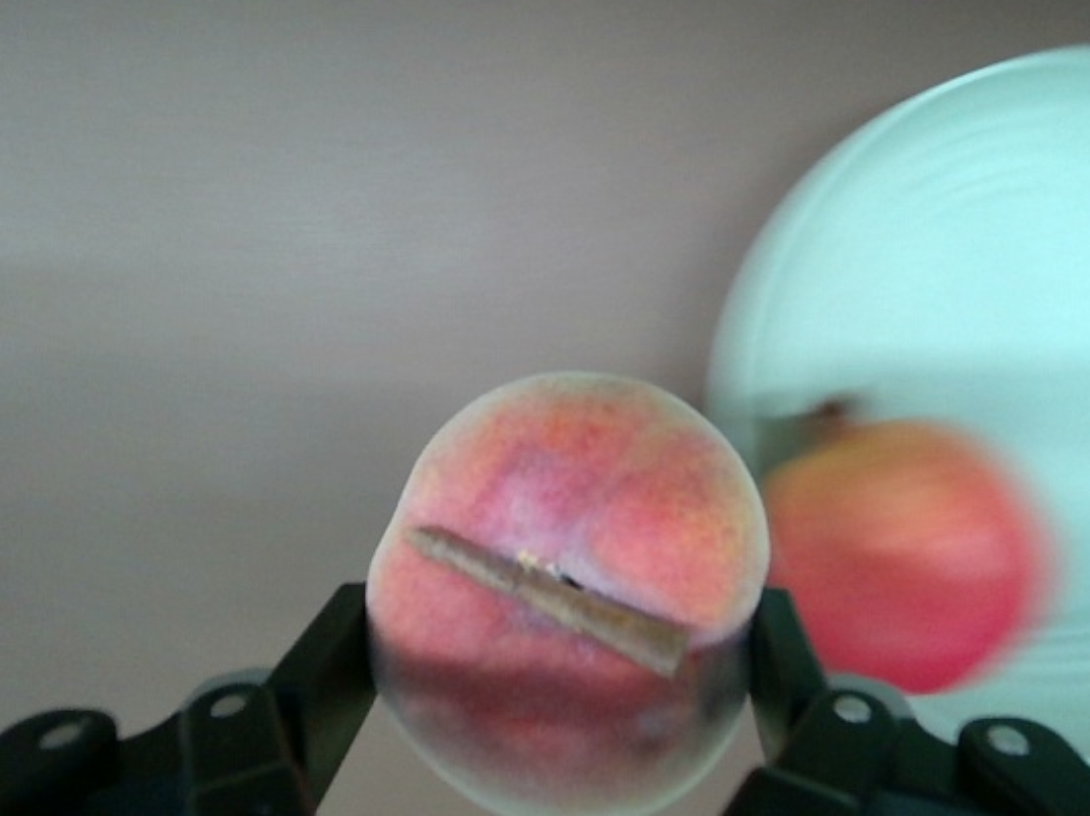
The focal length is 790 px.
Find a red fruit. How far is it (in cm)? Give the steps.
Position in the image: (908, 540)
Edge pixels: (829, 433), (982, 669)
Size in the image = sqrt((982 - 829)^2 + (669 - 433)^2) = 281 px
Real size ≈ 7.4 cm
Depth = focal length * real size / size in the image = 790 * 7.4 / 281 = 20.8 cm
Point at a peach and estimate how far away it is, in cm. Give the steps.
Position in the image: (573, 492)
Edge pixels: (368, 593), (758, 593)
Size in the image = 758 - 368 = 390 px
Real size ≈ 6.6 cm
Depth = focal length * real size / size in the image = 790 * 6.6 / 390 = 13.4 cm
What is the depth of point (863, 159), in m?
0.254
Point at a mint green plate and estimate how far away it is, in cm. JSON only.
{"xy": [1026, 258], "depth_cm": 26.7}
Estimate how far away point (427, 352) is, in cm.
28.7
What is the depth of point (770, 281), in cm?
25.8
